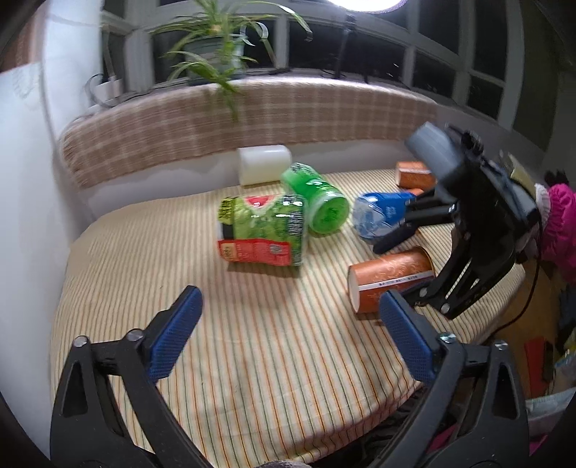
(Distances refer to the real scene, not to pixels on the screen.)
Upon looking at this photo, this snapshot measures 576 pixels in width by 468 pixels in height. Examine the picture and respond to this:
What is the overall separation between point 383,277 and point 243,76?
469 millimetres

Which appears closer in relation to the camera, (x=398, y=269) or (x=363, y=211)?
(x=398, y=269)

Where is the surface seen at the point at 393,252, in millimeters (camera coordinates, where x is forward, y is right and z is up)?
(290, 149, -34)

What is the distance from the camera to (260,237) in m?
0.222

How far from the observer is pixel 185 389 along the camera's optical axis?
5.92 inches

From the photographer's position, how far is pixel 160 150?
340 millimetres

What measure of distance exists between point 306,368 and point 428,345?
0.494ft

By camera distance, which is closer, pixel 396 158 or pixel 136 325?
pixel 136 325

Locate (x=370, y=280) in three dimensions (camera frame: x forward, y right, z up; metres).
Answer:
(0.197, 0.078, -0.049)

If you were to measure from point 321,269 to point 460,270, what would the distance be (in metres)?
0.164

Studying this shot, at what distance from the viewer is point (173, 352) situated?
0.072 meters

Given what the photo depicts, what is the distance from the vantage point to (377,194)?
28.6cm

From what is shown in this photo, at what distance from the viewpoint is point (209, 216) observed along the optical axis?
0.337 metres

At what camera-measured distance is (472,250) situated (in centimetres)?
13.0

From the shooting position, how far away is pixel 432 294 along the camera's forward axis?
0.146m

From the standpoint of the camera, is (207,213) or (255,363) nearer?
(255,363)

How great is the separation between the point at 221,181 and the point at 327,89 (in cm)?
27.8
